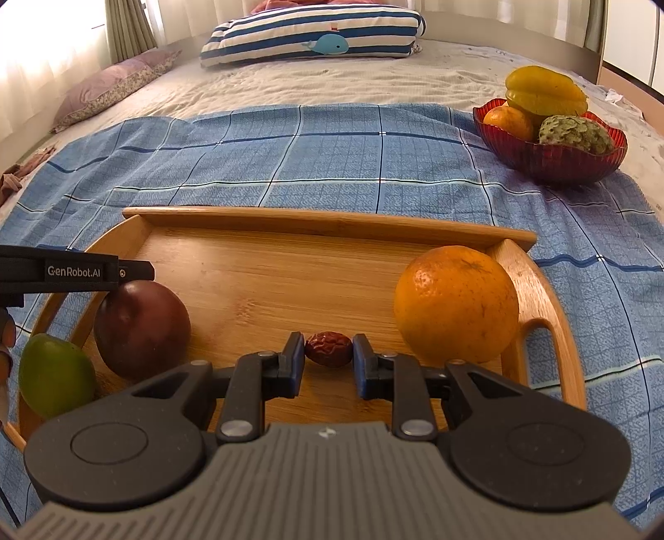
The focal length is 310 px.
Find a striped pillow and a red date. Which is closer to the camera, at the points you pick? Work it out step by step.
Striped pillow: at (333, 28), depth ≈ 69.3 cm
Red date: at (330, 349), depth ≈ 15.2 cm
Comparison: 15.2 < 69.3
Closer to the camera: red date
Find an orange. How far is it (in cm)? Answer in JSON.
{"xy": [455, 298], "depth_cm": 13.0}
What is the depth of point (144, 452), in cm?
4.4
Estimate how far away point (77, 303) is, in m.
0.202
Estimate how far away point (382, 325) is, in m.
0.186
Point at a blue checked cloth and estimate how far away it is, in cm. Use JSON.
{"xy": [397, 160], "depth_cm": 31.8}
